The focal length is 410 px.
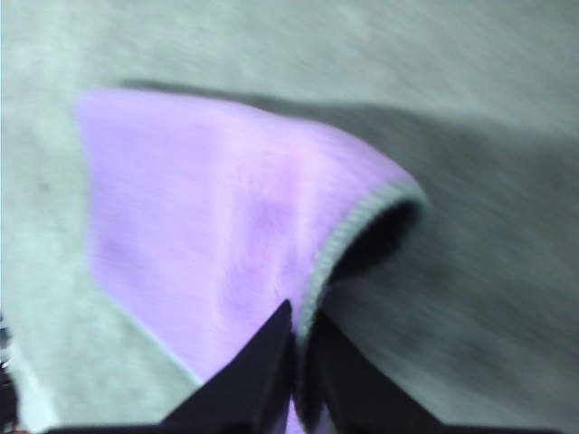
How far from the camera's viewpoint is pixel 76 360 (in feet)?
1.04

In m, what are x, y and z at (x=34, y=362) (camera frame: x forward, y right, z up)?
(0.394, -0.252, -0.141)

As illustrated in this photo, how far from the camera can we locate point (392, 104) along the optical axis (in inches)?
4.97

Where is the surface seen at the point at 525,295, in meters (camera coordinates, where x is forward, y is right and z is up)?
(0.102, 0.056, -0.020)

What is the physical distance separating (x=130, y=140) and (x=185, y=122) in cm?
5.3

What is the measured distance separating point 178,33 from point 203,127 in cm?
6.5

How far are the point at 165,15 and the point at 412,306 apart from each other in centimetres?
19.5

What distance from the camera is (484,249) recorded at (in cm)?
10.8

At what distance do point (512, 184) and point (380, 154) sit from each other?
39 millimetres

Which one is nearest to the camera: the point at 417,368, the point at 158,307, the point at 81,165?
the point at 417,368

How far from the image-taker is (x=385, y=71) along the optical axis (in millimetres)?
127

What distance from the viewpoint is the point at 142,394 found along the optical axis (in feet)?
0.80

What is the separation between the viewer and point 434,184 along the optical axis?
11.7 cm

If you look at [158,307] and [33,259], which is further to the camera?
[33,259]

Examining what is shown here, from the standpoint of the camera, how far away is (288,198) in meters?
0.14

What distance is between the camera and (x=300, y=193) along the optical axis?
0.14 meters

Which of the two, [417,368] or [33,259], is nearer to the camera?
[417,368]

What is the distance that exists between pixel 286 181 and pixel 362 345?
62 mm

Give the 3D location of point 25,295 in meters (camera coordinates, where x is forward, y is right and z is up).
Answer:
(0.414, -0.274, -0.080)

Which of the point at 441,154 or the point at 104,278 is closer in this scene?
the point at 441,154

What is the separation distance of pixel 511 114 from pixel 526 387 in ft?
0.22

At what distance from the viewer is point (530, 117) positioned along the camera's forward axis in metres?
0.10

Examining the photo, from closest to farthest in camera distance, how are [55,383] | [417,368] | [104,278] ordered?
[417,368] < [104,278] < [55,383]
